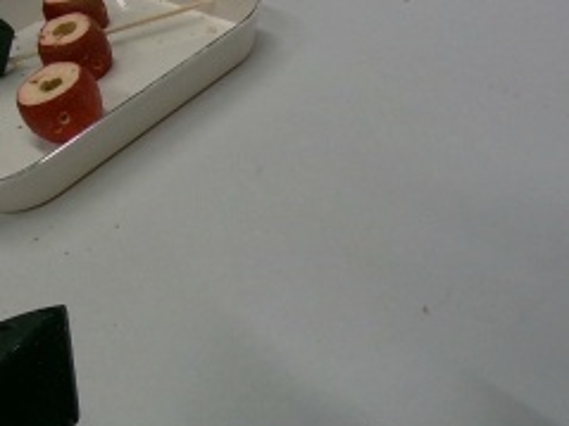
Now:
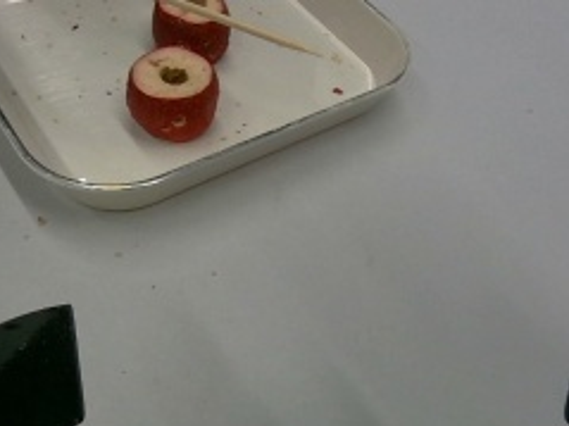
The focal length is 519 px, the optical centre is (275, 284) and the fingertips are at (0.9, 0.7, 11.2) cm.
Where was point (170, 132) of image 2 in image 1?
[62, 131]
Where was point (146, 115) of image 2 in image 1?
[37, 124]
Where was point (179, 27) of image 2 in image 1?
[57, 51]
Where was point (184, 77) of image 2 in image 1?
[59, 82]
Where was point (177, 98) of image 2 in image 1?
[53, 99]
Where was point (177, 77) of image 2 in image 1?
[54, 85]
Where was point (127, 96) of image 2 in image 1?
[22, 117]
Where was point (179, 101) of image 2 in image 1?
[55, 100]
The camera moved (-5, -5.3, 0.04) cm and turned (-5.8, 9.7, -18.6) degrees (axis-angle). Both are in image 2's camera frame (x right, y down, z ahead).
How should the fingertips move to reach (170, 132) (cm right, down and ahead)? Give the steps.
Match in image 1: (62, 131)
Lens distortion: small
Without the rotation = (62, 131) rotated by (5.8, -9.7, 18.6) degrees = (19, -27)
Shift in y = -27 - 132 = -159 px
Pixels from centre = -27 - 284 = -311 px
Depth = (focal length * move down - pixels from centre * move ahead) / shift = (519 * (-5.3) - (-311) * 0.04) / (-159) = (-2750.7 - (-12.44)) / (-159) = -2738.26 / (-159) = 17.2 cm
Right of the camera = (x - centre x) * depth / focal length = (170 - 275) * 17.2 / 519 = -3.5 cm
Down from the camera = (y - centre y) * depth / focal length = (132 - 284) * 17.2 / 519 = -5.0 cm
From the fingertips = (right, down, depth) - fingertips = (-3.5, -5.0, 17.2) - (0.9, 0.7, 11.2) = (-4.4, -5.7, 6.0) cm
Between the fingers? no
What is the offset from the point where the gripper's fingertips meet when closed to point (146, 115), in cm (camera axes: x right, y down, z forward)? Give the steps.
Match in image 1: (37, 124)
Lens distortion: small
Without the rotation = (37, 124) rotated by (5.8, -9.7, 18.6) degrees = (-8, -47)
Shift in y = -47 - 115 = -162 px
Pixels from centre = -47 - 284 = -331 px
Depth = (focal length * move down - pixels from centre * move ahead) / shift = (519 * (-5.3) - (-331) * 0.04) / (-162) = (-2750.7 - (-13.24)) / (-162) = -2737.46 / (-162) = 16.9 cm
Right of the camera = (x - centre x) * depth / focal length = (146 - 275) * 16.9 / 519 = -4.2 cm
Down from the camera = (y - centre y) * depth / focal length = (115 - 284) * 16.9 / 519 = -5.5 cm
From the fingertips = (right, down, depth) - fingertips = (-4.2, -5.5, 16.9) - (0.9, 0.7, 11.2) = (-5.1, -6.2, 5.7) cm
Between the fingers? no
